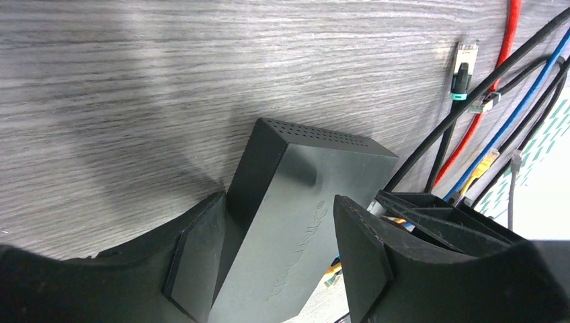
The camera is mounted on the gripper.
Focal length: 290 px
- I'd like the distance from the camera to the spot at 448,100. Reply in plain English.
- Roughly 0.238 m.
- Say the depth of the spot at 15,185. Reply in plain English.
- About 0.095 m from the camera.
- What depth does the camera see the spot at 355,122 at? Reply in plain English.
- The spot at 355,122 sits about 0.183 m away.
